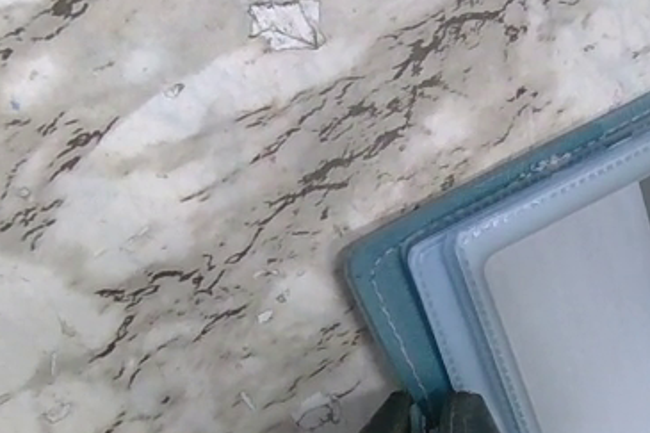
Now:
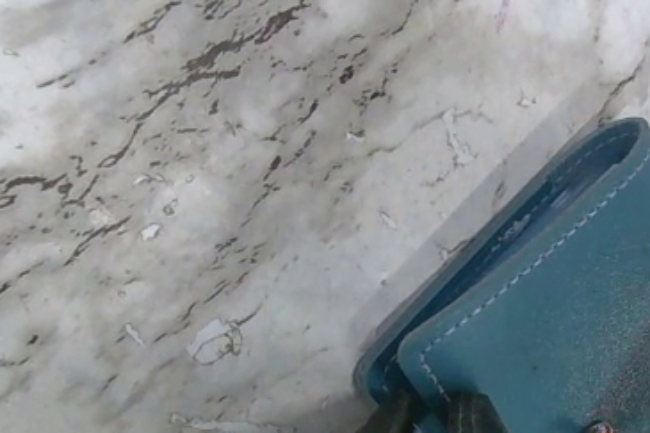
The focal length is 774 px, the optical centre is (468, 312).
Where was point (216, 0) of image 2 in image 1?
[330, 125]
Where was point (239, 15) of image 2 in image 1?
[350, 136]
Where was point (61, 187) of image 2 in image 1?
[194, 279]
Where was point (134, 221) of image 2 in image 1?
[252, 307]
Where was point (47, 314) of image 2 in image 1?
[177, 379]
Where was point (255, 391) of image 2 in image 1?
out of view
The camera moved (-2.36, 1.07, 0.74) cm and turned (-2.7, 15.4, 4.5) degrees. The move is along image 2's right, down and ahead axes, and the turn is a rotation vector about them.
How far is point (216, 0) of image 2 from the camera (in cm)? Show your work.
Match in image 1: (330, 125)
Lens distortion: small
Without the rotation = (330, 125) rotated by (2.7, -15.4, -4.5) degrees = (77, 88)
Disparity in x = 77 - 216 = -139 px
Pixels from centre = 77 - 468 = -391 px
Depth = (focal length * move right - pixels from centre * move ahead) / disparity = (774 * (-2.36) - (-391) * 0.74) / (-139) = (-1826.64 - (-289.34)) / (-139) = -1537.3 / (-139) = 11.1 cm
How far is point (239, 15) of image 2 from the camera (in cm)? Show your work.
Match in image 1: (350, 136)
Lens distortion: small
Without the rotation = (350, 136) rotated by (2.7, -15.4, -4.5) degrees = (102, 100)
Disparity in x = 102 - 239 = -137 px
Pixels from centre = 102 - 468 = -366 px
Depth = (focal length * move right - pixels from centre * move ahead) / disparity = (774 * (-2.36) - (-366) * 0.74) / (-137) = (-1826.64 - (-270.84)) / (-137) = -1555.8 / (-137) = 11.4 cm
